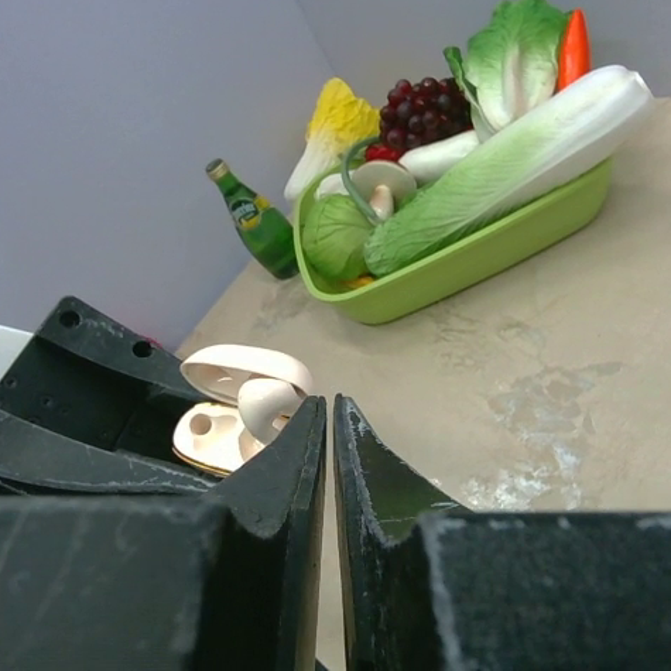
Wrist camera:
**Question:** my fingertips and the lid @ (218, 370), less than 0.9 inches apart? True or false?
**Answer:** False.

